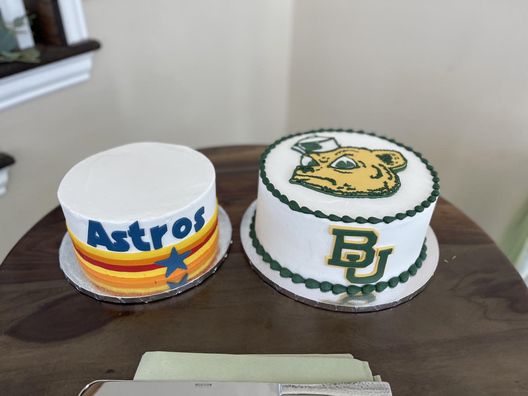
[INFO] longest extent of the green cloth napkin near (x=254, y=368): 0.30 meters.
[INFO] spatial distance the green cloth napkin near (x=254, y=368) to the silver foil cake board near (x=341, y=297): 0.17 meters.
